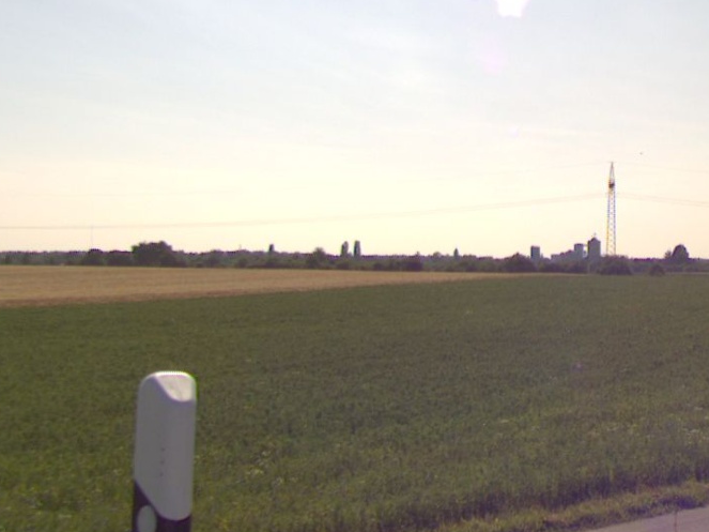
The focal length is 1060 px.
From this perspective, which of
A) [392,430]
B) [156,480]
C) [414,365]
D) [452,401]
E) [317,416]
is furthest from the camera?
[414,365]

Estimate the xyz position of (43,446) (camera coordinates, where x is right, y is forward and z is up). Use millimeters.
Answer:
(-5041, 18914, -2915)

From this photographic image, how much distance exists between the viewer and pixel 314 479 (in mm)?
16308

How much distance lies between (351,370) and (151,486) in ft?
55.3

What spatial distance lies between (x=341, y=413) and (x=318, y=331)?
29.3 metres

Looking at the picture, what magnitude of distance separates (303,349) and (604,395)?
58.3 ft

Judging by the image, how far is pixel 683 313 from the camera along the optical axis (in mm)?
64780

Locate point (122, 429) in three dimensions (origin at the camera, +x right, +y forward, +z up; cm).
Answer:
(-407, 2036, -286)

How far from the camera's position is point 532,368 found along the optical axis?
32079mm

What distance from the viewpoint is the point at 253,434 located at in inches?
774

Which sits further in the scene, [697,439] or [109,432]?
[109,432]

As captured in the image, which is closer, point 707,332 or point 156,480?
point 156,480

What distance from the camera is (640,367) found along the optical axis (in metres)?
32.3

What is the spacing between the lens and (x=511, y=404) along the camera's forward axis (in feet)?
77.5

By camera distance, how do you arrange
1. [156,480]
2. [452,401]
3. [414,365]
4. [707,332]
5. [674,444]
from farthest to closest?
[707,332]
[414,365]
[452,401]
[674,444]
[156,480]

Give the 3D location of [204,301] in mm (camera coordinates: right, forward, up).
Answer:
(-10347, 79784, -2488)

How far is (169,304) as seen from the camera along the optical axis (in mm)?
75496

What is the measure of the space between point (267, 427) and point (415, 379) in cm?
894

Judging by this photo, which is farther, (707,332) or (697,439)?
(707,332)

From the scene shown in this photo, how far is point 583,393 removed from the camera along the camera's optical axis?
25987 mm

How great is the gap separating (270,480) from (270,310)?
52445mm

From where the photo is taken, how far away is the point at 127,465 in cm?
1711

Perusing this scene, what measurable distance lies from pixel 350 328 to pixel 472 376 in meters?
25.2
